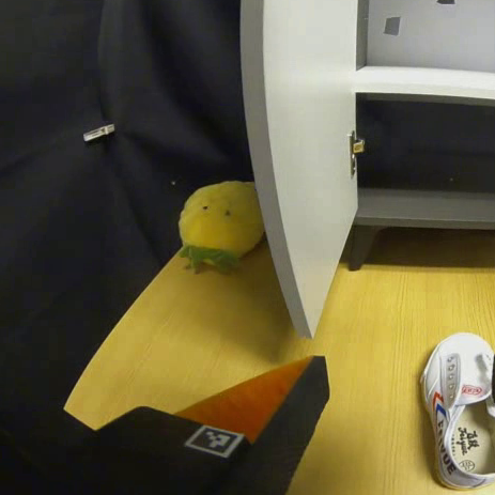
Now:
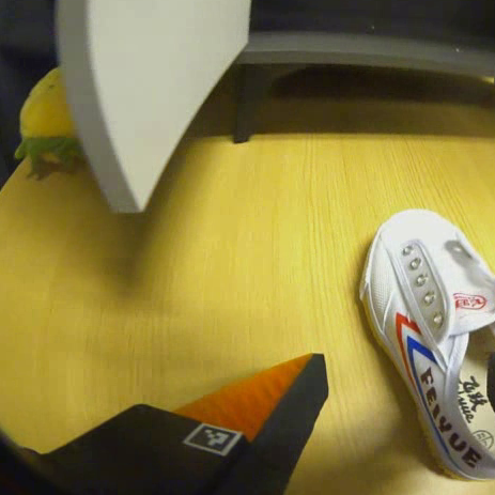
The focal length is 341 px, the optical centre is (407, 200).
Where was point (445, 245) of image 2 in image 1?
[475, 357]
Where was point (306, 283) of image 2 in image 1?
[389, 372]
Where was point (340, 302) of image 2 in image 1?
[408, 382]
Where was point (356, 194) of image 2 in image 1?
[432, 316]
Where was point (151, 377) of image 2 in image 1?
hidden
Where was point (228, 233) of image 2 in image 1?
[343, 336]
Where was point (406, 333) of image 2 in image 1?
[437, 402]
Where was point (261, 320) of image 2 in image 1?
[357, 390]
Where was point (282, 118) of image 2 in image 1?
[386, 250]
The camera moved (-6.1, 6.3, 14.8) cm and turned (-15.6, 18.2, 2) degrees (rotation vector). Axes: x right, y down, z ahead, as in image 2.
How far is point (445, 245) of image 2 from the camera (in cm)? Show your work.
In image 1: (475, 357)
Lens distortion: too large to triangulate
Estimated depth ≈ 23.4 cm
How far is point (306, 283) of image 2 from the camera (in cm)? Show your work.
In image 1: (389, 372)
Lens distortion: too large to triangulate
Estimated depth ≈ 23.3 cm
